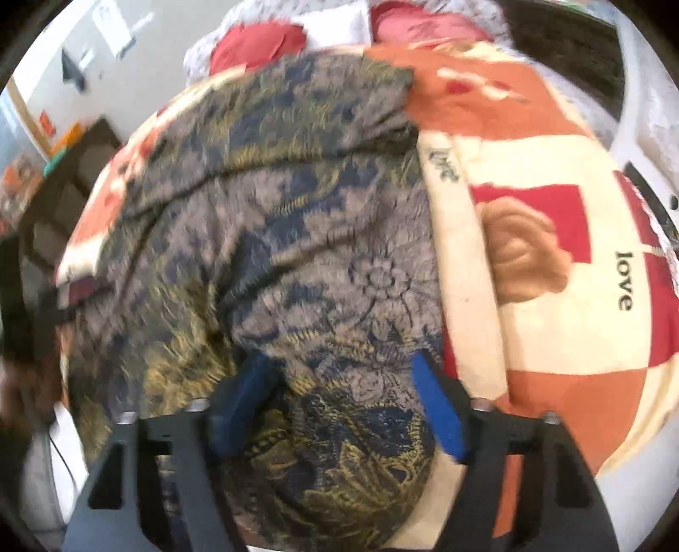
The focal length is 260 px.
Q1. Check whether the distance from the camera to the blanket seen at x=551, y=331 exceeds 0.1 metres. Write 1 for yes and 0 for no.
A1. 1

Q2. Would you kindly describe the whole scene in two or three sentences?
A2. A dark cloth with a floral and leafy pattern is spread over a bed covered with a patchwork-style print in orange, cream and red. Red and white cushions or pillows lie at the far end, and a light-coloured wall is visible at the upper left. The two fingers of a gripper reach in from the bottom of the view.

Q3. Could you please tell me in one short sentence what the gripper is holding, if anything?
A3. The gripper does not appear to be holding anything.

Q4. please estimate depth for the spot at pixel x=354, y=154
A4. 0.208 metres

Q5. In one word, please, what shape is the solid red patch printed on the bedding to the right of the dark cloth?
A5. Rectangular

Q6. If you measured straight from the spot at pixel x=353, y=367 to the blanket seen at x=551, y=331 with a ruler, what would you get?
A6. 0.158 metres

